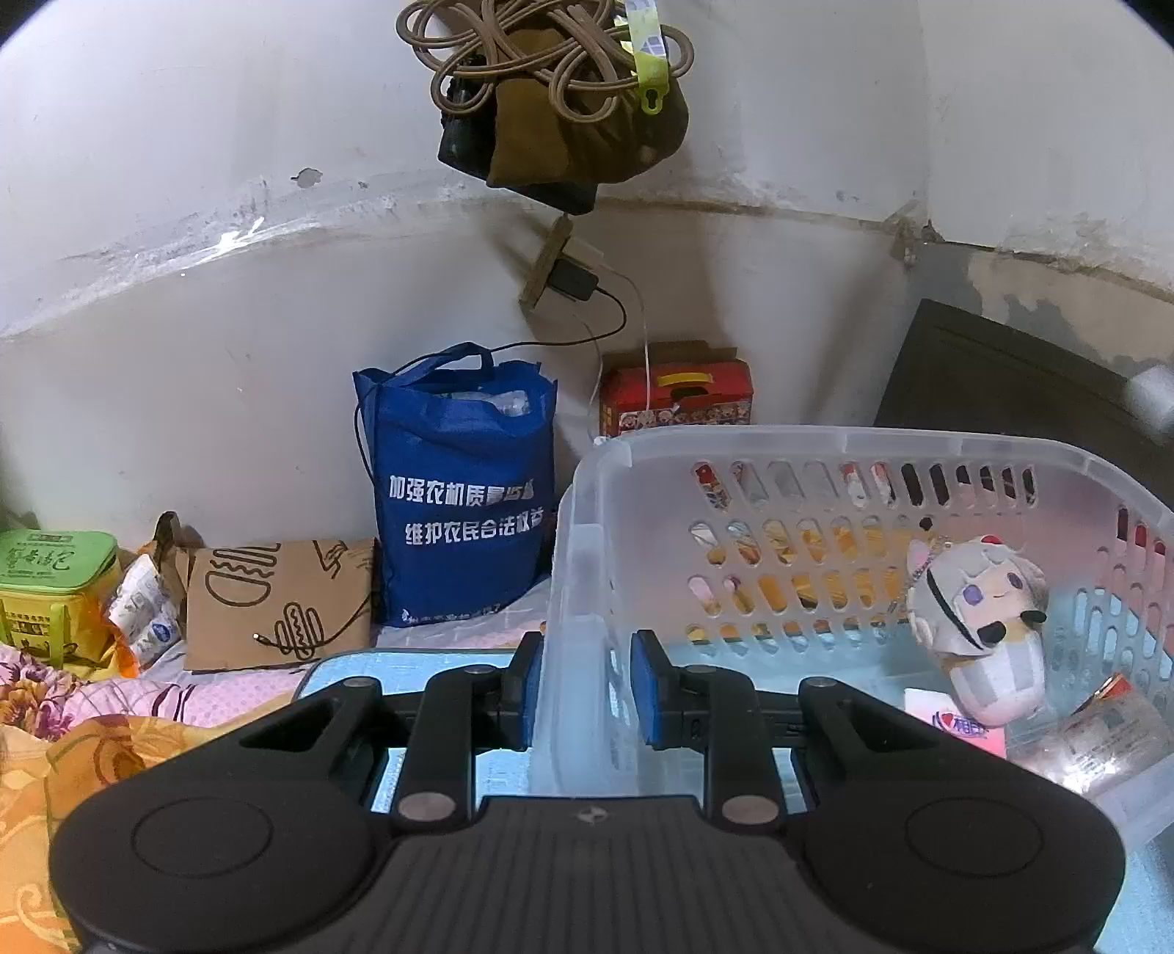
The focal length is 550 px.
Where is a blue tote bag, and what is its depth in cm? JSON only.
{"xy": [461, 492], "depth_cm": 68.9}
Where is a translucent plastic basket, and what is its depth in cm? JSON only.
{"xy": [829, 444], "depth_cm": 21.7}
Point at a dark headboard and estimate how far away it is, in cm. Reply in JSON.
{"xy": [1028, 388], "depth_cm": 76.0}
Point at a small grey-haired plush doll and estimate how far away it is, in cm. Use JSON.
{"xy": [976, 624], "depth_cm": 18.3}
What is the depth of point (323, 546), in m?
0.79
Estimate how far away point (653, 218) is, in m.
0.76
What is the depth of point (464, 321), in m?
0.73
